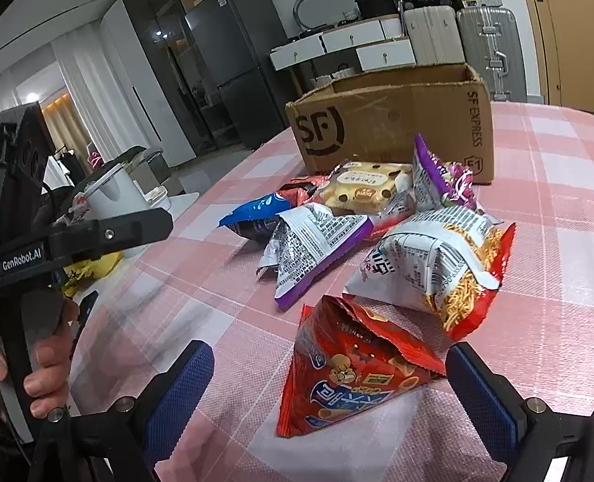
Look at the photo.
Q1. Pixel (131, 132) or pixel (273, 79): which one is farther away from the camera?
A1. Pixel (131, 132).

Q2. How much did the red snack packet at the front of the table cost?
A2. Can't tell from the photo.

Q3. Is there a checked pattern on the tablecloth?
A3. Yes, it's checked.

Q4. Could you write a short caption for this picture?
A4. A gripper reaches toward colourful snack packets on a pink and white table.

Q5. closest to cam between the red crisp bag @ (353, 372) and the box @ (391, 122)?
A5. The red crisp bag.

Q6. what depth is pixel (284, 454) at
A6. 0.4 feet.

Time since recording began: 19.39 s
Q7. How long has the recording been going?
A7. 19.39 s

